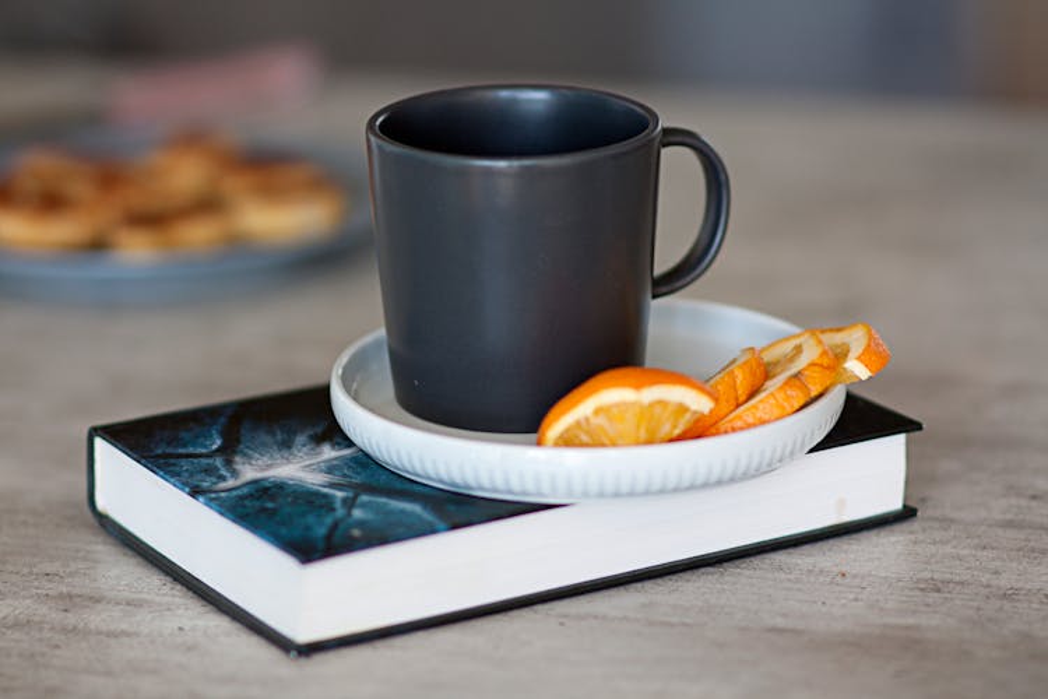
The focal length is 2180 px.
Question: Exceeds 0.2 m in width: the dark ceramic cup at (521, 245)?
Answer: No

Question: Sanity check: how long is the white ceramic plate at (583, 469) really in m?
Answer: 0.136 m

Question: distance camera the hardcover book at (435, 543)
Give it in m.
Answer: 0.589 m

Question: Measure longest side of the hardcover book at (435, 543). Give it in m.
Answer: 0.229 m

Question: Along its longest axis, how long is the mug rim at (514, 158) in m?
Answer: 0.085 m

